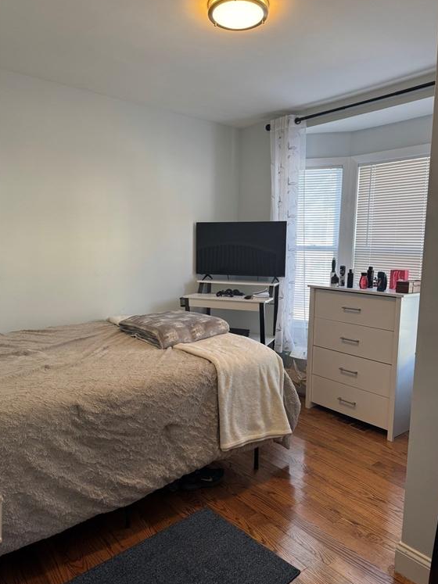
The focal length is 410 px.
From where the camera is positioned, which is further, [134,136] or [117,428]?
[134,136]

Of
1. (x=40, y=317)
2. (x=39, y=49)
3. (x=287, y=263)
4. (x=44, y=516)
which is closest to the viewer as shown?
(x=44, y=516)

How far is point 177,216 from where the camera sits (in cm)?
374

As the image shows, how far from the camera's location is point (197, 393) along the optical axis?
201 cm

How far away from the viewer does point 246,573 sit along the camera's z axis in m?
1.65

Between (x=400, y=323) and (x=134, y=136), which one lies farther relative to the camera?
(x=134, y=136)

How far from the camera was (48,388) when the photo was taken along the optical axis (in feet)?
5.68

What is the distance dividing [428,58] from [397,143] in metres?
0.89

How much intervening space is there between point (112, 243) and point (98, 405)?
1.89 metres

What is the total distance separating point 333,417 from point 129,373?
1867 millimetres

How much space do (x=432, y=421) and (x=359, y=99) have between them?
2505mm

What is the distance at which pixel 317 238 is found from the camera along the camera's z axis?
3779mm

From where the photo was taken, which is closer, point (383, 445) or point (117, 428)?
point (117, 428)

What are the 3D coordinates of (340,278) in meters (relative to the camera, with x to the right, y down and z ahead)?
(1.00, -0.11, 3.38)

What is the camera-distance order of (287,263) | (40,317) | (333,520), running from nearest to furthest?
(333,520) < (40,317) < (287,263)

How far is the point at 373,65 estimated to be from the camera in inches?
102

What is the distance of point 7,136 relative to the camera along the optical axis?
2.79 meters

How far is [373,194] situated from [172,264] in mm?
1864

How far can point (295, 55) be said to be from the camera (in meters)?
2.47

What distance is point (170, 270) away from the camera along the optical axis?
3755 millimetres

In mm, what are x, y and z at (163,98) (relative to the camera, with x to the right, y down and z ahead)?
(-438, -1540, 3237)

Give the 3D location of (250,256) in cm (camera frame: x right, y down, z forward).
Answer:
(28, -32, 367)

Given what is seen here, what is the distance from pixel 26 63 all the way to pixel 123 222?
127cm
